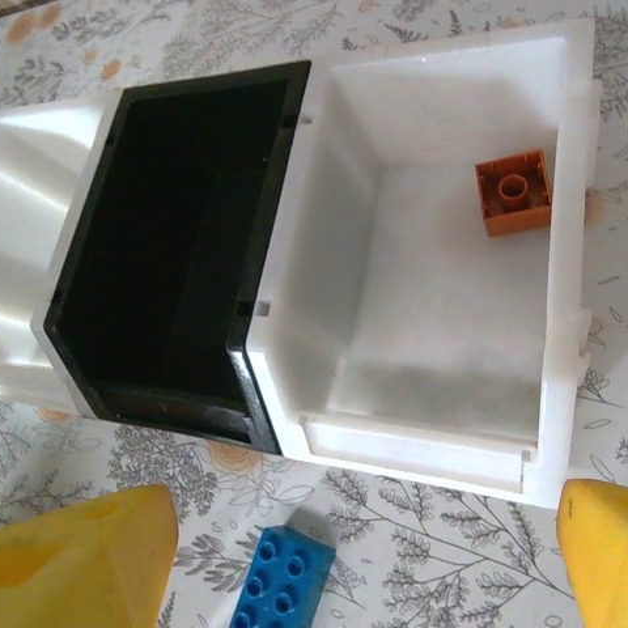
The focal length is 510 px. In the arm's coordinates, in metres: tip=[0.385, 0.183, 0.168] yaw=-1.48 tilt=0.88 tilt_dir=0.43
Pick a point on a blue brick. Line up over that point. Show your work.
Blue brick: pixel (281, 582)
Going straight down, the gripper lands at: (492, 509)
Gap right in the picture ≈ -0.094 m
Gap up in the picture ≈ -0.031 m
Picture right, in the arm's axes = (cos(yaw), sin(yaw)) = (cos(-1.48), sin(-1.48)) = (0.091, -0.996)
Picture up, in the arm's axes = (-sin(yaw), cos(yaw)) = (0.996, 0.091)
Move = gap right × picture right + gap up × picture up = -0.094 × (0.091, -0.996) + (-0.031) × (0.996, 0.091) = (-0.039, 0.091) m
Goal = tip + move = (0.385, 0.183) + (-0.039, 0.091) = (0.346, 0.274) m
Distance to move = √((-0.039)² + 0.091²) = 0.099 m
Lined up already (within 0.02 m)? 0.099 ≥ 0.02, so no
